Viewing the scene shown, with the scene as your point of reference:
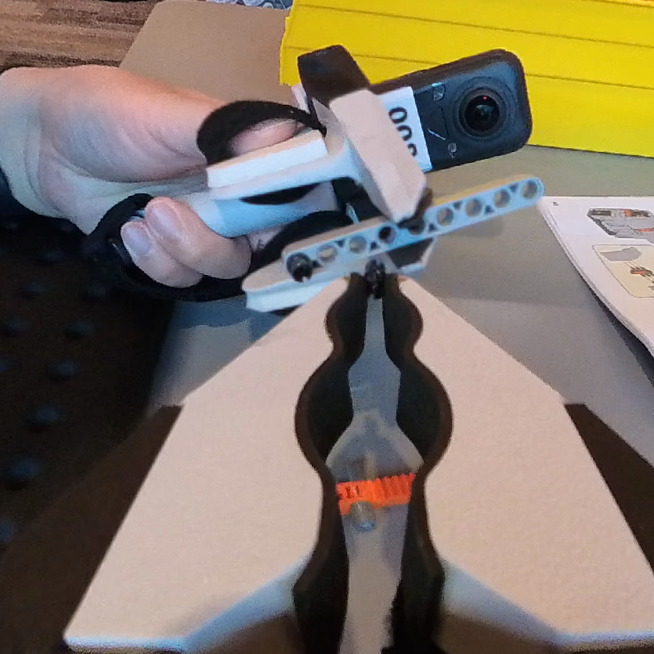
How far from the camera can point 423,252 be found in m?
0.162

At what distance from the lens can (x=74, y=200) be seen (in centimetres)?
26.6

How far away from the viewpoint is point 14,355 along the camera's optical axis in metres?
0.241

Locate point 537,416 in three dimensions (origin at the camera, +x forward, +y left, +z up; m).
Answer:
(0.090, -0.032, -0.013)

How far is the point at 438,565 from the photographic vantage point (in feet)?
0.230

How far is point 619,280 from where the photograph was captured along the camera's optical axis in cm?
32.1

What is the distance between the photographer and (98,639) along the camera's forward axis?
0.218 feet

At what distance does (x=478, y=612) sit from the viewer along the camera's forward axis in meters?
0.066

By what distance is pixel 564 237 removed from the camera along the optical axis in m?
0.348

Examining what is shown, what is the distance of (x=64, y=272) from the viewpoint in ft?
0.902
